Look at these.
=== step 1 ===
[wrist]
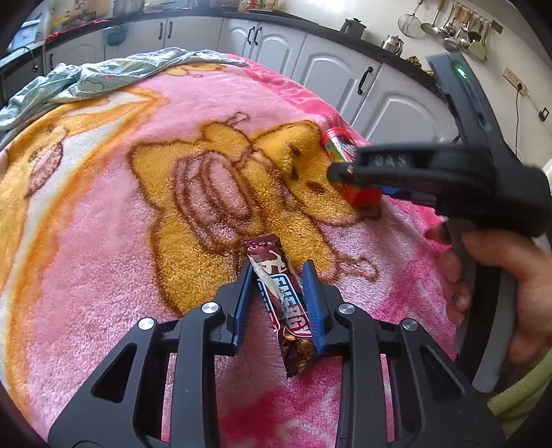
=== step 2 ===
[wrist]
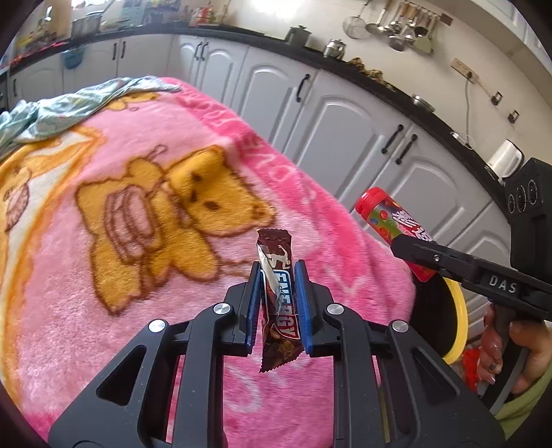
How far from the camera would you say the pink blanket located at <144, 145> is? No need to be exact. ~245 mm.
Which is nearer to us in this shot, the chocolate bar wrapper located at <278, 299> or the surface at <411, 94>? The chocolate bar wrapper located at <278, 299>.
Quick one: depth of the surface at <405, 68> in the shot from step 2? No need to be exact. ~791 mm.
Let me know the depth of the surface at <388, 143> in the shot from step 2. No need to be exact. ~619 mm.
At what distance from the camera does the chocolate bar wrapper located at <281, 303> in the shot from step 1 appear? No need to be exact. ~104 mm.
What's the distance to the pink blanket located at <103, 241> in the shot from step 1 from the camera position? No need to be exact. ~100 mm.
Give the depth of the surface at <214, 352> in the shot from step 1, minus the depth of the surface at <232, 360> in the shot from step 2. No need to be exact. -60 mm.
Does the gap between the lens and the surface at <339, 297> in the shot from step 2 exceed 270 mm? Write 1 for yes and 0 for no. 0
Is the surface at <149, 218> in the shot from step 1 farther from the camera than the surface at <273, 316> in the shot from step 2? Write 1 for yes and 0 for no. 1
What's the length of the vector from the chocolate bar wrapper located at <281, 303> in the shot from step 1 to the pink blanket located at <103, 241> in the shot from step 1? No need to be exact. ~115 mm.
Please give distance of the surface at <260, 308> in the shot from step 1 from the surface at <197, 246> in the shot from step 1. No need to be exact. ~51 mm.
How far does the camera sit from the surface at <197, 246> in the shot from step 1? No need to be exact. ~120 mm.
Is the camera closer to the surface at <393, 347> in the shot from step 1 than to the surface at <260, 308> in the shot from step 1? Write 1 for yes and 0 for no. 1
